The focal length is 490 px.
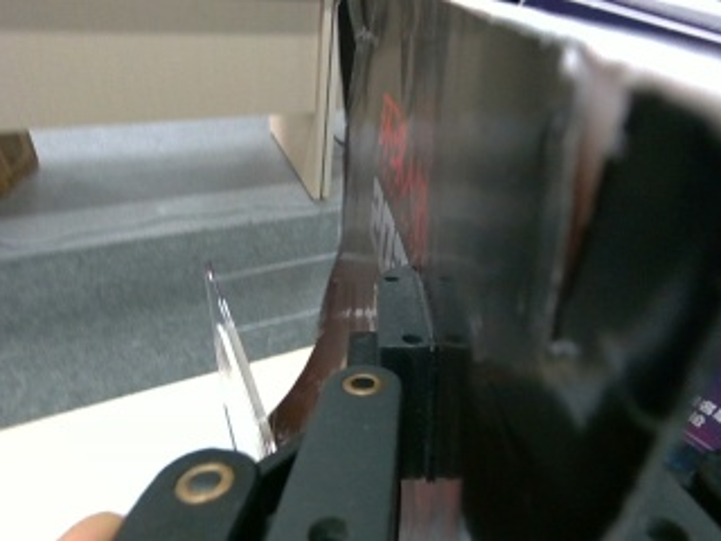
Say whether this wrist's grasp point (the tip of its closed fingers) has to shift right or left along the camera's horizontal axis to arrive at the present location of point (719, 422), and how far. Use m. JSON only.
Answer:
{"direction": "right", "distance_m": 0.109}

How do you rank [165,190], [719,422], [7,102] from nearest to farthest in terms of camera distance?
[719,422] < [7,102] < [165,190]

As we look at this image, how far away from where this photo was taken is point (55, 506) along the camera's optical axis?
0.924 ft

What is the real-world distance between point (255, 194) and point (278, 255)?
0.353 m

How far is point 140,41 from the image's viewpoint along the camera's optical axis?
1217mm

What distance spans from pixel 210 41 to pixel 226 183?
59.9cm

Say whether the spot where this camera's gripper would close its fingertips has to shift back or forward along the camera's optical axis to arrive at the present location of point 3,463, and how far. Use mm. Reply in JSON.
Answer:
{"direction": "forward", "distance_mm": 189}

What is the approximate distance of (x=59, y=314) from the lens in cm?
125.1

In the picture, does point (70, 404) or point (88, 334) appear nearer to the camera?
point (70, 404)

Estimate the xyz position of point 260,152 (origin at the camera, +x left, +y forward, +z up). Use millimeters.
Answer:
(405, 2010, 481)

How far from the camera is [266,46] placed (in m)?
1.340

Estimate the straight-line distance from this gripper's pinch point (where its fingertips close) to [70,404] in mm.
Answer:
1180

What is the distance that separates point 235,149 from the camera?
200.1 centimetres

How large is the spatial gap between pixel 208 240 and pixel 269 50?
589 mm

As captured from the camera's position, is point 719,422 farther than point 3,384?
No

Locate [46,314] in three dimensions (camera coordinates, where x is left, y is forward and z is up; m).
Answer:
(0.777, 1.246, -0.109)

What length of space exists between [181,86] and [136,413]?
119.6 cm

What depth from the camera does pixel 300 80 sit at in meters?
1.445

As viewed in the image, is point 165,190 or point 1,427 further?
point 165,190

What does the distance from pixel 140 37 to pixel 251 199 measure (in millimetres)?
636

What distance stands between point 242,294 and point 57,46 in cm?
72.4

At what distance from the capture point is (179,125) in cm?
211.4

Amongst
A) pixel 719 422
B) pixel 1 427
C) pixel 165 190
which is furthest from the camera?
pixel 165 190

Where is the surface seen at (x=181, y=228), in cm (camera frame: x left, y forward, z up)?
(56.3, 157.2, 13.2)

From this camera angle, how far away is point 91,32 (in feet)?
3.816

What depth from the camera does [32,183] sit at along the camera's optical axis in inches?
65.36

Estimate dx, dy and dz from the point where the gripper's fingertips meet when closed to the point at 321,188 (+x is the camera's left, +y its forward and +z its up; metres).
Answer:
(0.153, 1.622, 0.297)
